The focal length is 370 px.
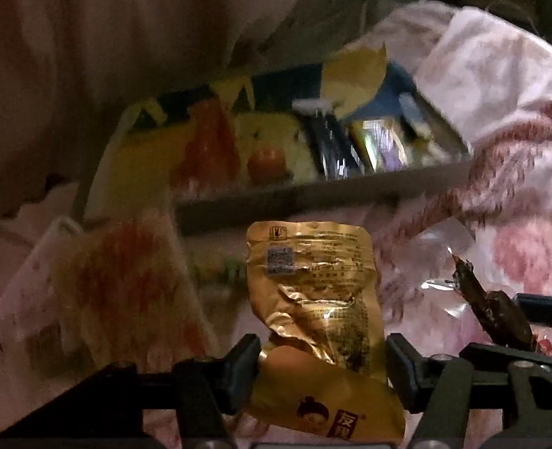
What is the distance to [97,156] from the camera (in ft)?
1.232

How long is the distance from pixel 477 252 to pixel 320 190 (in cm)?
14.7

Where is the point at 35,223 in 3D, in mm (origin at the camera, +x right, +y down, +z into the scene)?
(-232, -5, 302)

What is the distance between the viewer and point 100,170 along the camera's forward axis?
1.174 ft

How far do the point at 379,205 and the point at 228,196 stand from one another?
0.123 meters

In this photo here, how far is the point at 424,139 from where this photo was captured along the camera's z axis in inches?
13.71

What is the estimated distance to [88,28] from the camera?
0.337 meters

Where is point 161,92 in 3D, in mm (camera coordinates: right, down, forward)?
(-160, -181, 472)

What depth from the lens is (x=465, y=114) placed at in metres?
0.374

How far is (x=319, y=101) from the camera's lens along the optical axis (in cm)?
42.5

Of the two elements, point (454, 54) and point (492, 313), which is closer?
point (492, 313)

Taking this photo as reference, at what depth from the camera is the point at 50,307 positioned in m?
0.190

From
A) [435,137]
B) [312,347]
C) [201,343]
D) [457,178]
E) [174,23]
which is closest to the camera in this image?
[312,347]

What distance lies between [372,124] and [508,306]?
25.8cm

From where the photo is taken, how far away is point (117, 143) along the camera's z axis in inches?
16.23

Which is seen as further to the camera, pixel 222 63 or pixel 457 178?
pixel 222 63

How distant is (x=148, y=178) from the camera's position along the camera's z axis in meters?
0.362

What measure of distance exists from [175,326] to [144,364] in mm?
28

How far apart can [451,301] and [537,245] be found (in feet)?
0.417

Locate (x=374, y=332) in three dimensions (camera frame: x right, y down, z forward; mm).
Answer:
(38, 43, 138)

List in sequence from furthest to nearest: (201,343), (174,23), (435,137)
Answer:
(174,23), (435,137), (201,343)

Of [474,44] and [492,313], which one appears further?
[474,44]

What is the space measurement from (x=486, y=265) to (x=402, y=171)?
10.7 centimetres
